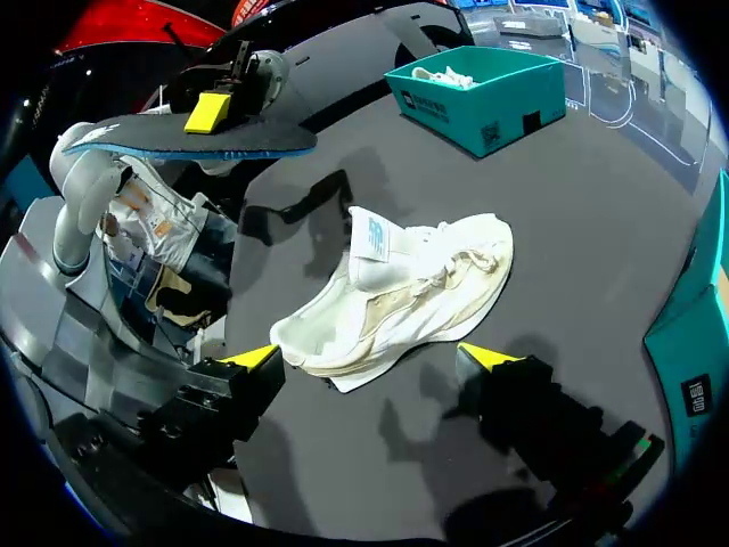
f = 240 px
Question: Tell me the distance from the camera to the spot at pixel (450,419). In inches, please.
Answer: 8.0 inches

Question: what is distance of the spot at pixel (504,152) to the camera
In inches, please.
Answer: 14.4 inches

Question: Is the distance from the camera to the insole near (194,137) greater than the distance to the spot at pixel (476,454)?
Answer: no

